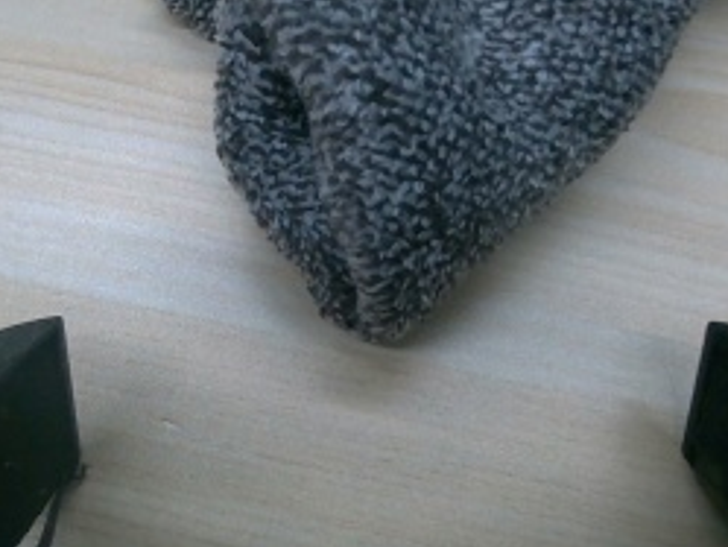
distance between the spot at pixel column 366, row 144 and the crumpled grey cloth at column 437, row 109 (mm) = 10
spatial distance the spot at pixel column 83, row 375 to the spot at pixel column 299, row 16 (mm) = 64
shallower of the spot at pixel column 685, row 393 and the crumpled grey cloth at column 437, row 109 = crumpled grey cloth at column 437, row 109
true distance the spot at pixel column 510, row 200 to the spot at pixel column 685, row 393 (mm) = 45
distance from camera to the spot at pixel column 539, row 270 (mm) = 114
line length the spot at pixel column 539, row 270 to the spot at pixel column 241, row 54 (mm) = 62
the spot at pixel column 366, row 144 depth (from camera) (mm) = 80
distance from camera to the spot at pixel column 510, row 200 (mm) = 91
